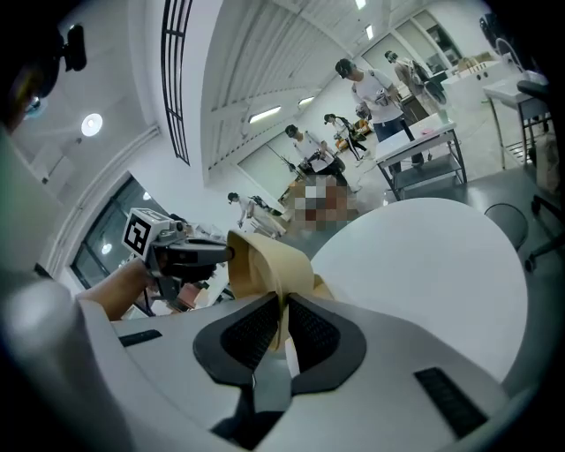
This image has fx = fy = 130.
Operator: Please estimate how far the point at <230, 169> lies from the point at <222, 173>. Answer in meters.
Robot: 0.273m.
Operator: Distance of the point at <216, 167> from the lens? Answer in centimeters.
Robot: 345.7cm.
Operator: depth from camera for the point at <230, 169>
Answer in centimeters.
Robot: 366.5cm.
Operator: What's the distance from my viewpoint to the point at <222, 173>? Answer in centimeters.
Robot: 353.8cm.
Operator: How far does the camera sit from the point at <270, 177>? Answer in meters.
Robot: 4.321m.
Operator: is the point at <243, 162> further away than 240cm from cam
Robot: Yes.
